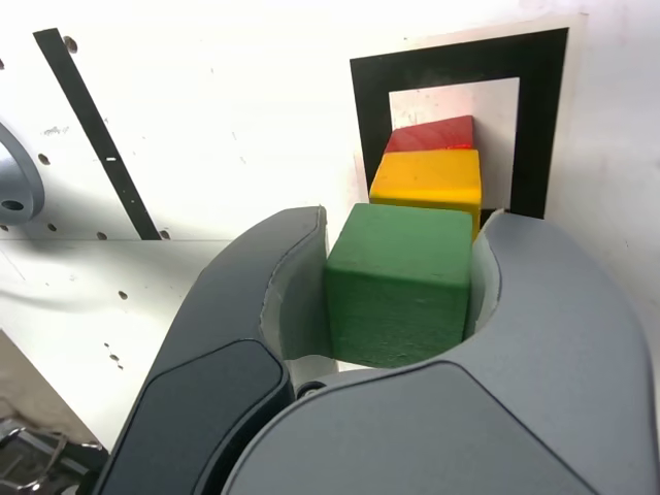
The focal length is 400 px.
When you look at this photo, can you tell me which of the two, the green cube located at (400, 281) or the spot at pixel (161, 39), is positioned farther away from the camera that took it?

the spot at pixel (161, 39)

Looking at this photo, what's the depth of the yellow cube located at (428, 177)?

approximately 15.8 centimetres

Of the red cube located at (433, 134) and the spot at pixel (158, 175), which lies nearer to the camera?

the red cube located at (433, 134)

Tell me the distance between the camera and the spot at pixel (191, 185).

approximately 27.5 centimetres

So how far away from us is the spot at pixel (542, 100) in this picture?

approximately 18.9 centimetres

